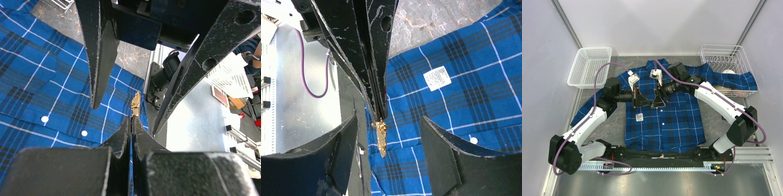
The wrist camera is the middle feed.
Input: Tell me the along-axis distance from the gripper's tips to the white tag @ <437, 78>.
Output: 17.9 cm.
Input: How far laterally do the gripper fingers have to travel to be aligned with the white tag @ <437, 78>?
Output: 10.6 cm to the right.
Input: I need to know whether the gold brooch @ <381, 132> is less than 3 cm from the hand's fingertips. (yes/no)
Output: Yes.
